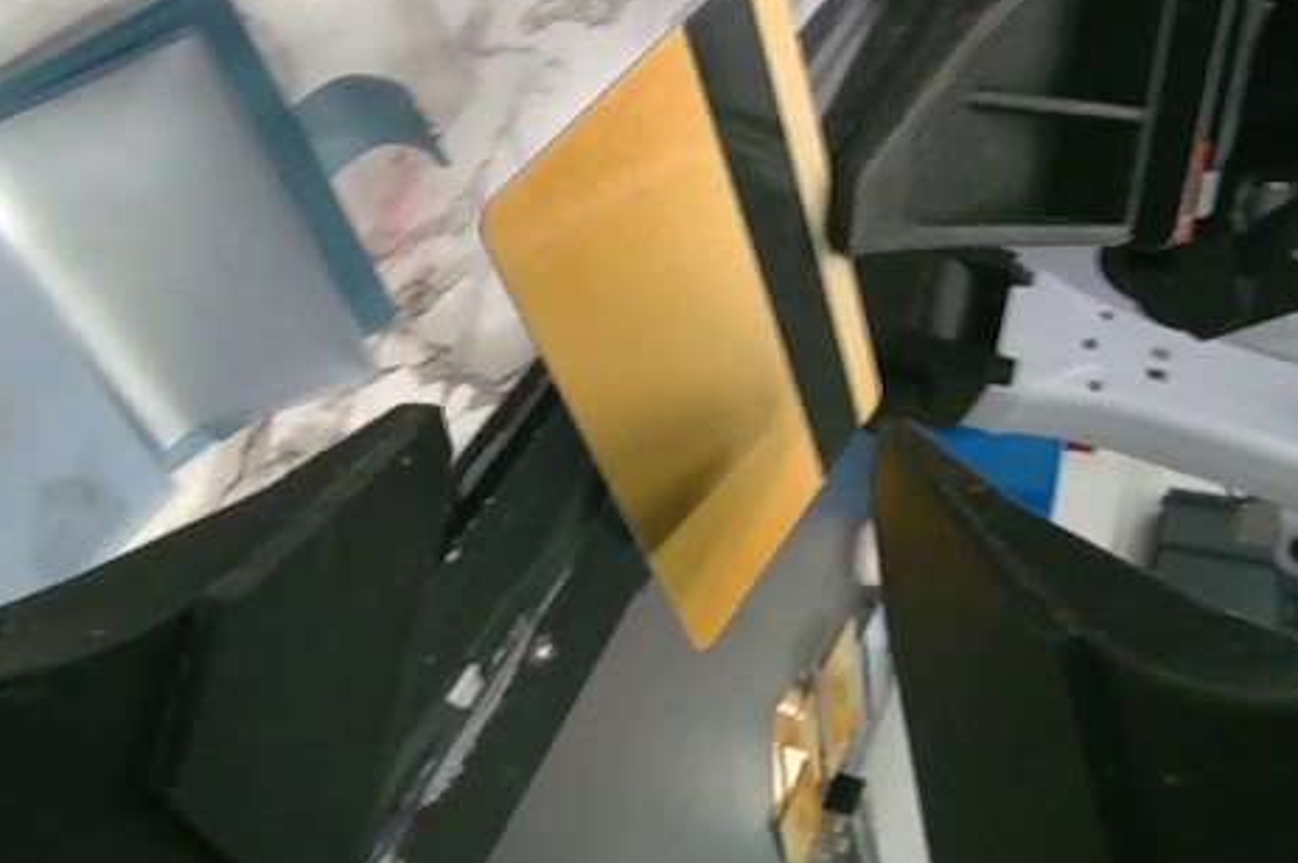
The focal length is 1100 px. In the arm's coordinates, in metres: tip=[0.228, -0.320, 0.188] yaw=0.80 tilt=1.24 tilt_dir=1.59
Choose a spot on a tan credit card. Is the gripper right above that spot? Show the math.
Tan credit card: pixel (677, 281)
Going straight down, the gripper lands at: (647, 445)
Gap right in the image ≈ -0.007 m (as if seen from straight overhead; perspective puts the point's pixel right of the landing spot)
Gap up in the image ≈ 0.023 m
Image right, in the arm's axes = (cos(yaw), sin(yaw)) = (cos(0.80), sin(0.80)) = (0.697, 0.717)
Image up, in the arm's axes = (-sin(yaw), cos(yaw)) = (-0.717, 0.697)
Move = gap right × image right + gap up × image up = -0.007 × (0.697, 0.717) + 0.023 × (-0.717, 0.697) = (-0.021, 0.011) m
Target = tip + move = (0.228, -0.320) + (-0.021, 0.011) = (0.207, -0.309) m
Distance to move = √((-0.021)² + 0.011²) = 0.024 m
Lined up (within 0.02 m)? 0.024 ≥ 0.02, so no
